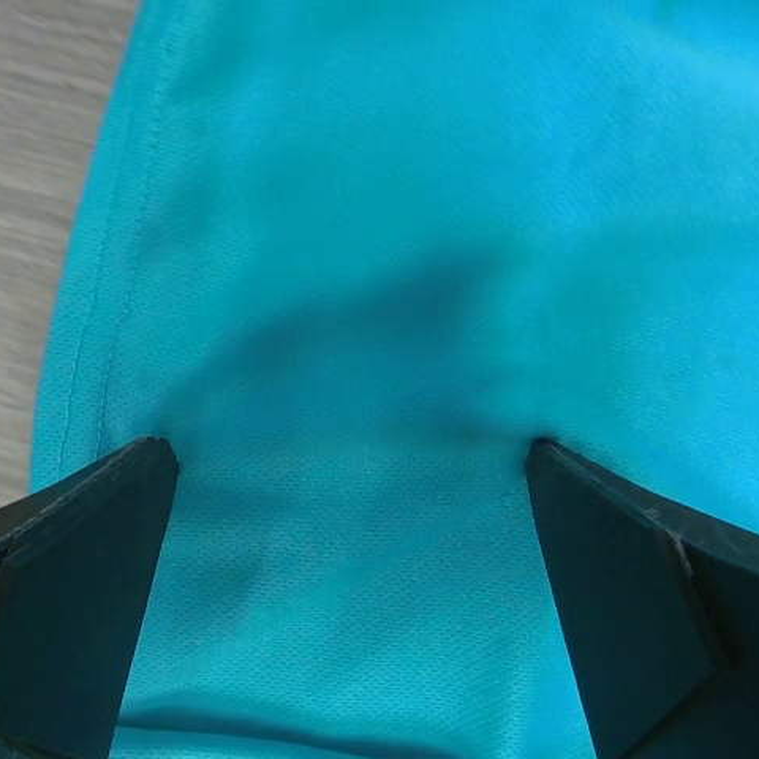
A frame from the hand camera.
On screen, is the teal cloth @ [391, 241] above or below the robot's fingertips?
Above.
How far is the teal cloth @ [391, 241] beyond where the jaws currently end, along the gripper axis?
Around 0.037m.
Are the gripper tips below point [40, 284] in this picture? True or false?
True.
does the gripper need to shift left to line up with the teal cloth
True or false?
False.
